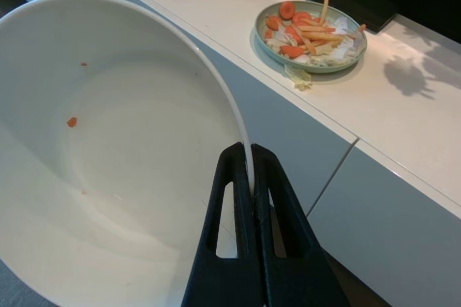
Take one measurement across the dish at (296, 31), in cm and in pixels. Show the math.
Real size ~ 19.6 cm
Endpoints: (256, 19), (363, 53)
Size in pixels = sqrt((363 - 256)**2 + (53 - 19)**2) = 112 px
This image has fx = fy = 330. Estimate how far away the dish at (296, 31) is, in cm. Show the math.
Depth = focal length * real size / size in pixels = 330 * 19.6 / 112 = 57.8 cm
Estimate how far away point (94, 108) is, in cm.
17.5
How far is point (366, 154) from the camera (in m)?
0.47
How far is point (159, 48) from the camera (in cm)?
14.9
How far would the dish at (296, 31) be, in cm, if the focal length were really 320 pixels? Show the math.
Depth = focal length * real size / size in pixels = 320 * 19.6 / 112 = 56.0 cm
